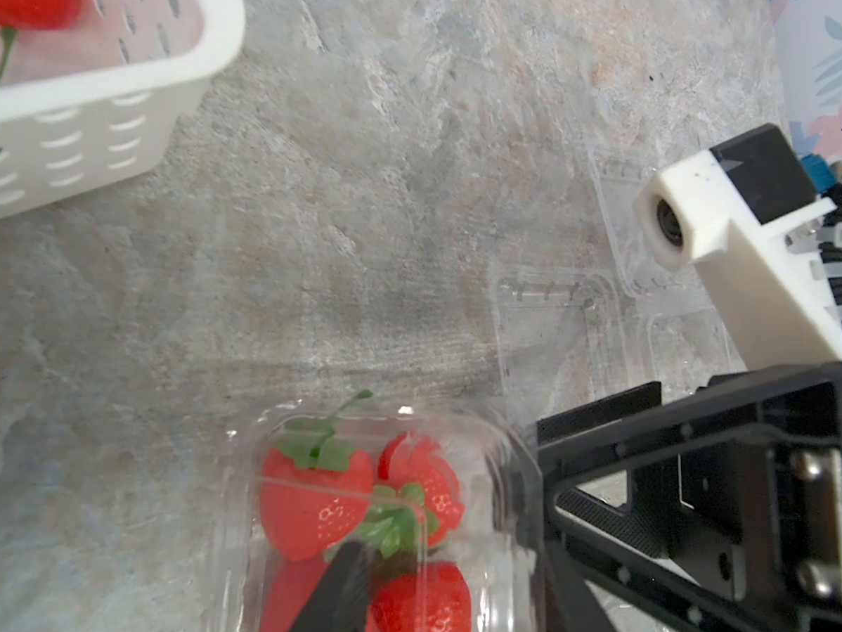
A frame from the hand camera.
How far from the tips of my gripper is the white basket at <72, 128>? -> ~12.6 cm.
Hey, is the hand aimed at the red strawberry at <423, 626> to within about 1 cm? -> No.
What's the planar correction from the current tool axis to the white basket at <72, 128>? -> 9.0 cm to the left; 7.0 cm up.
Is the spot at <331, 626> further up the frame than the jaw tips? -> No.
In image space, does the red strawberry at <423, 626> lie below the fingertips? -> Yes.
